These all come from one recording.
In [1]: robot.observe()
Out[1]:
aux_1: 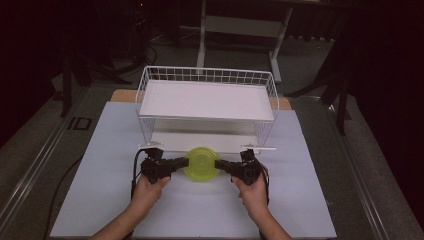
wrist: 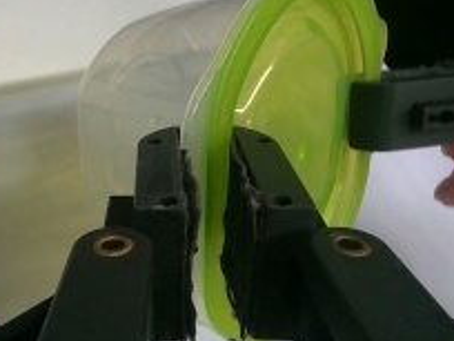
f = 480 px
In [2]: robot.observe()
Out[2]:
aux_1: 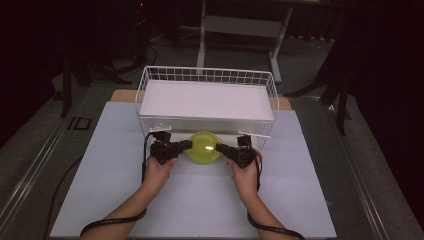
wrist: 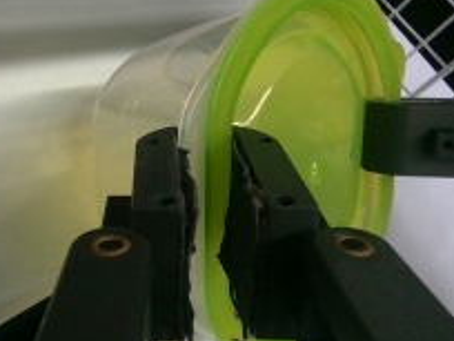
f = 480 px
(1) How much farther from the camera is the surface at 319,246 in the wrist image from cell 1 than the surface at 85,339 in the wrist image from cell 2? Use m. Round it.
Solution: 0.02 m.
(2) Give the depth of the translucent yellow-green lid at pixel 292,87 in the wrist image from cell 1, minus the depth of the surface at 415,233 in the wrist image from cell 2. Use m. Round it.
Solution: -0.14 m.
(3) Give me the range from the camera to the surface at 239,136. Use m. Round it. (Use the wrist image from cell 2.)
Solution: About 0.11 m.
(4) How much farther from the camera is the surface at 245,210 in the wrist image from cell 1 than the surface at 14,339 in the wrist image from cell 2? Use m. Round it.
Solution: 0.02 m.
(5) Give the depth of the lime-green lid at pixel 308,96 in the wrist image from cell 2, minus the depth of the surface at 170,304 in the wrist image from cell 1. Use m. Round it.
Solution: 0.09 m.
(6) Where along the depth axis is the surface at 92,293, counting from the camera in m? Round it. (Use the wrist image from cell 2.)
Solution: About 0.06 m.
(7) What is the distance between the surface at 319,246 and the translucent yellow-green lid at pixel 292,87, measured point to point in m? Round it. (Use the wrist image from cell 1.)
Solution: About 0.10 m.
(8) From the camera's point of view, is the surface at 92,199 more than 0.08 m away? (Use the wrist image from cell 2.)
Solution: Yes.
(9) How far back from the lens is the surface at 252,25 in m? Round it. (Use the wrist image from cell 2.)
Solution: About 0.11 m.
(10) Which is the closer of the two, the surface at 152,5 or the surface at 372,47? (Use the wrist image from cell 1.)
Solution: The surface at 372,47.
